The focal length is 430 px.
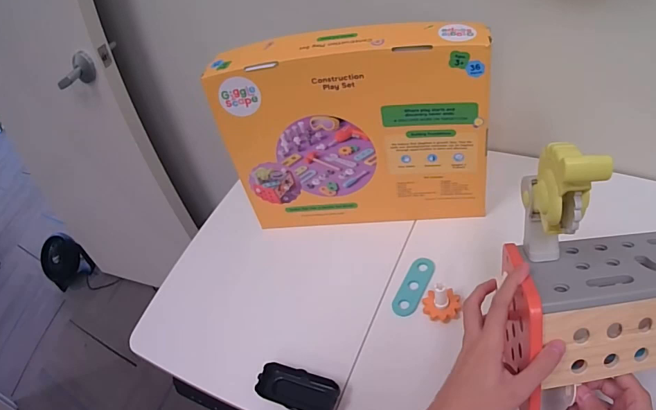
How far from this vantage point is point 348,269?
0.657 m

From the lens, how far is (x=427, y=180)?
0.641m

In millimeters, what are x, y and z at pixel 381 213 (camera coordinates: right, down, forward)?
(89, 15, 704)

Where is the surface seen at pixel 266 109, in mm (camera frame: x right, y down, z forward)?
(-92, -137, 603)

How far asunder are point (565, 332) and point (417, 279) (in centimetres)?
29.4

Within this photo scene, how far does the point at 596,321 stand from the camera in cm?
32.1

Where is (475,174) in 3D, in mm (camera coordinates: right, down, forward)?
(219, -48, 610)

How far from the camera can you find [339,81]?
0.552 metres

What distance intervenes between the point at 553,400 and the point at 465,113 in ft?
1.285

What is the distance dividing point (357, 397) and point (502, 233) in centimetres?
34.3

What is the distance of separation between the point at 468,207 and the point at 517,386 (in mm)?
383

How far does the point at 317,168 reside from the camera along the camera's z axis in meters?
0.664

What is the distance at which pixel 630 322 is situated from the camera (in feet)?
1.029

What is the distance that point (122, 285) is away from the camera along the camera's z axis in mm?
1842

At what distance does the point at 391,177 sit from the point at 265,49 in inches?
10.75

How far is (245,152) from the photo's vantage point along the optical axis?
2.190 ft

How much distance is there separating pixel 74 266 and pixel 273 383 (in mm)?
1849

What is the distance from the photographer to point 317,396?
1.651 ft
